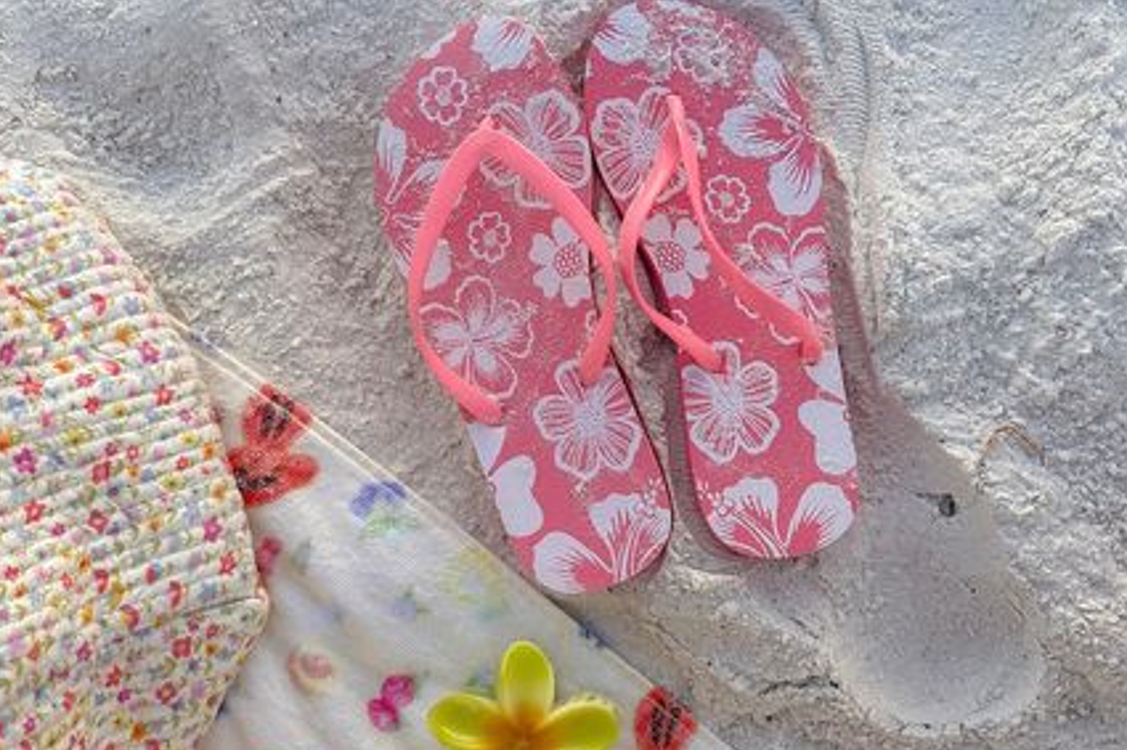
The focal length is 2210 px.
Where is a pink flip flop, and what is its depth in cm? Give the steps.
Location: (521, 300)
Endpoints: (452, 35), (600, 587)
Span in pixels = sqrt((600 - 452)^2 + (587 - 35)^2) = 571 px
Physical span: about 26.0 cm
Depth = focal length * physical span / span in pixels = 2210 * 26.0 / 571 = 100.6 cm
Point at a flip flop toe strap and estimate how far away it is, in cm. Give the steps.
Location: (433, 231)
Endpoints: (489, 117), (502, 420)
Span in pixels = sqrt((502 - 489)^2 + (420 - 117)^2) = 303 px
Physical span: about 13.4 cm
Depth = focal length * physical span / span in pixels = 2210 * 13.4 / 303 = 97.7 cm
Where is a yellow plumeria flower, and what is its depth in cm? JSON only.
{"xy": [526, 748], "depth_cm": 93.8}
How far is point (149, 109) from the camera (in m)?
1.015
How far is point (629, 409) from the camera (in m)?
0.998
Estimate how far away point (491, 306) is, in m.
1.009
